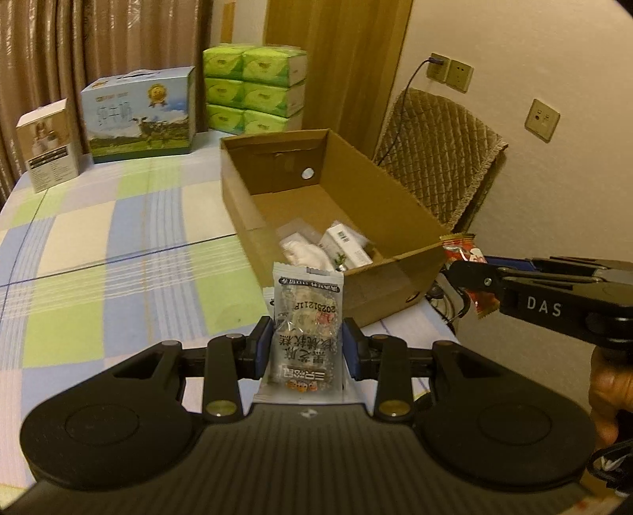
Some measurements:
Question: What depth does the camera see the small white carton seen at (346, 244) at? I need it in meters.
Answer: I'd estimate 0.411 m.

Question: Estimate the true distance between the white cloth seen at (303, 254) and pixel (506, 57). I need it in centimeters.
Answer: approx 79.5 cm

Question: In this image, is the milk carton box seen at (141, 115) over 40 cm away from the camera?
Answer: yes

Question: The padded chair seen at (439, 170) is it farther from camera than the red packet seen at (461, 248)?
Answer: yes

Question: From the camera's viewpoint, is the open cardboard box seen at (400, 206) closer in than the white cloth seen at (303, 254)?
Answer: no

